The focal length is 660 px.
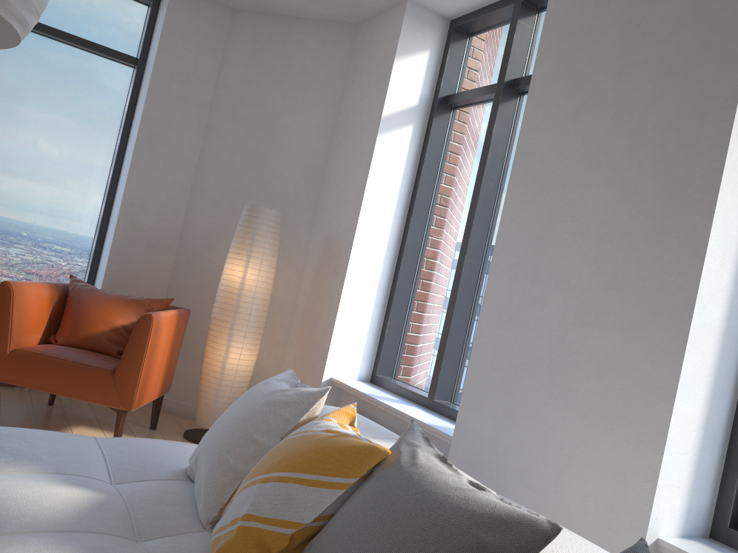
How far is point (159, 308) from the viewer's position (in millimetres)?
4087

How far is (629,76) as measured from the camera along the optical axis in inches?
97.4

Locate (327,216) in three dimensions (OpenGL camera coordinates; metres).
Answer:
(-0.28, 0.40, -4.44)

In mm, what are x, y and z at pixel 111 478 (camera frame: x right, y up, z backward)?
(-817, -642, -2088)

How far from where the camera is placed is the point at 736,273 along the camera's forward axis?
216 cm

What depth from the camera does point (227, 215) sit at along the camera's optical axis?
4776mm

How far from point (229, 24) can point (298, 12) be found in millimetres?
571

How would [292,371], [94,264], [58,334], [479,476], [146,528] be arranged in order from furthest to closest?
[94,264] > [58,334] > [479,476] > [292,371] > [146,528]

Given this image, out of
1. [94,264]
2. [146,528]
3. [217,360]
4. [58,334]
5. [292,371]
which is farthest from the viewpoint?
[94,264]

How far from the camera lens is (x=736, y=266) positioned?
2154 millimetres

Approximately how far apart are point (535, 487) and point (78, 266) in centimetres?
386

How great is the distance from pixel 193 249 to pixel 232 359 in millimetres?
1087

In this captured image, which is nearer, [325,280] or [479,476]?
[479,476]

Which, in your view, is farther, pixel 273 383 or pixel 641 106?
pixel 641 106

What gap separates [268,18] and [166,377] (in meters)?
2.68

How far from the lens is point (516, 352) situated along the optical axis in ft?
8.80

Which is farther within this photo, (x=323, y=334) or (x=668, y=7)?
(x=323, y=334)

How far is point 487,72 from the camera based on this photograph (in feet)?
13.2

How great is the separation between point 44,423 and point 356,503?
3072 millimetres

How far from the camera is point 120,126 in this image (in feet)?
16.5

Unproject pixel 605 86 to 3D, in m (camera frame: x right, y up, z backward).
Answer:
(0.92, 0.74, -2.56)

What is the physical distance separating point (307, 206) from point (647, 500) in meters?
3.13

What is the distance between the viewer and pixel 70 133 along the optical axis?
4855mm
